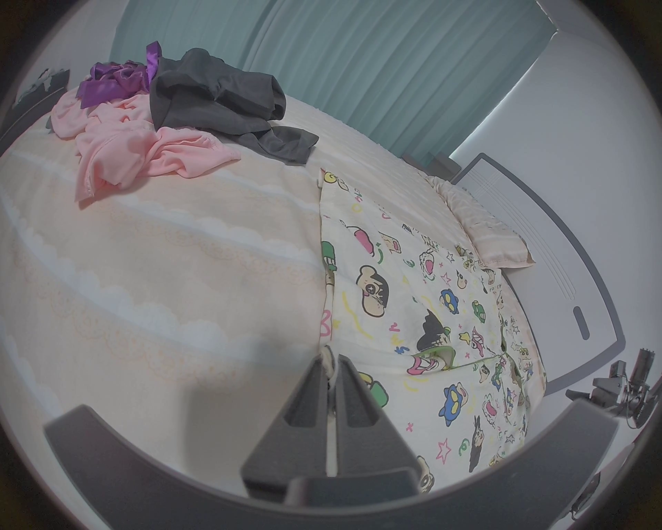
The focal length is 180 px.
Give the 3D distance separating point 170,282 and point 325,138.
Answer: 47.9 centimeters.
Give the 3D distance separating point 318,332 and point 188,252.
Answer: 10.3 centimeters.
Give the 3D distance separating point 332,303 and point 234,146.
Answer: 24.2 centimeters.
